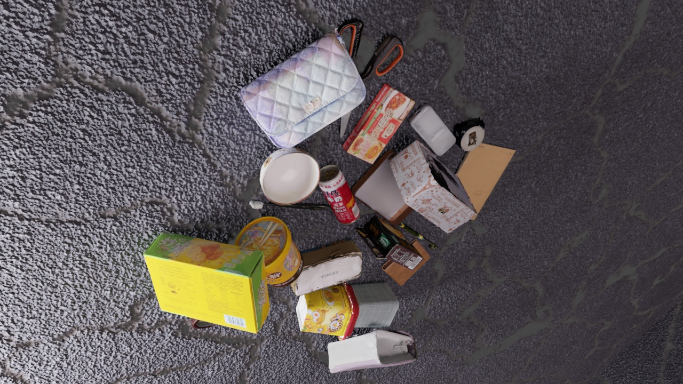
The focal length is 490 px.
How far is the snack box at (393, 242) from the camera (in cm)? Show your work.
Edge pixels: (367, 221), (413, 269)
Physical size: about 15.1 cm
Size in pixels = sqrt((413 - 367)^2 + (269 - 221)^2) = 66 px
Distance = focal length * physical size / size in pixels = 490 * 15.1 / 66 = 112.1 cm
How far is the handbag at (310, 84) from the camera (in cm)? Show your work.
Edge pixels: (256, 123), (353, 62)
Physical size: about 19.5 cm
Size in pixels = sqrt((353 - 256)^2 + (123 - 62)^2) = 115 px
Distance = focal length * physical size / size in pixels = 490 * 19.5 / 115 = 83.1 cm
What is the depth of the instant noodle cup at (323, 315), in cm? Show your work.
Edge pixels: (295, 311), (359, 311)
Physical size: about 15.1 cm
Size in pixels = 359 - 295 = 64 px
Distance = focal length * physical size / size in pixels = 490 * 15.1 / 64 = 115.6 cm
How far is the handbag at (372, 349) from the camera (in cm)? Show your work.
Edge pixels: (328, 355), (414, 344)
Physical size: about 22.9 cm
Size in pixels = sqrt((414 - 328)^2 + (355 - 344)^2) = 87 px
Distance = focal length * physical size / size in pixels = 490 * 22.9 / 87 = 129.0 cm
